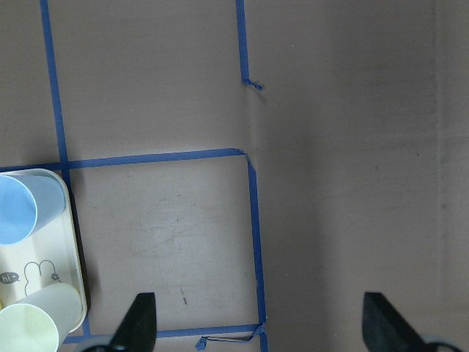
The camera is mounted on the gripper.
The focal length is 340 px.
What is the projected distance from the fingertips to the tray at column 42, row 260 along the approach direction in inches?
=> around 11.2 inches
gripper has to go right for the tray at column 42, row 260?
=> nope
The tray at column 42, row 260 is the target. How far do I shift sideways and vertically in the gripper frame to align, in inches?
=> 10.7 inches left; 3.3 inches down
